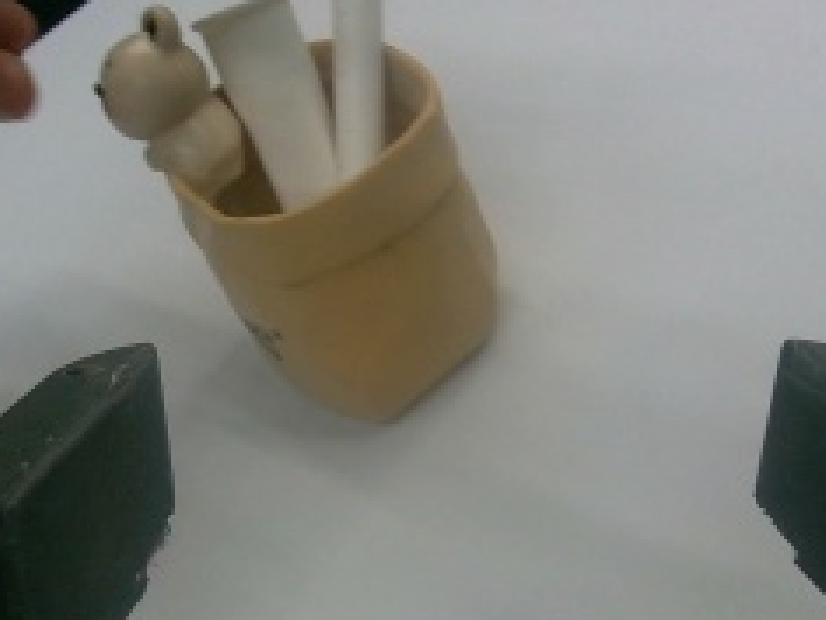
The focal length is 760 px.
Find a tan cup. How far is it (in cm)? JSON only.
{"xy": [358, 274], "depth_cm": 17.6}
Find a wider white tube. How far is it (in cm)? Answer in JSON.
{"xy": [257, 43], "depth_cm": 18.3}
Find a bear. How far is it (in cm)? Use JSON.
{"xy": [162, 106], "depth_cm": 17.9}
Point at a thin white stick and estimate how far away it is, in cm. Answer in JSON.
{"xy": [358, 64], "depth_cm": 18.5}
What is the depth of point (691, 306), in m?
0.211
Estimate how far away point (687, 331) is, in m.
0.206
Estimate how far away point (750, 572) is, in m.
0.162
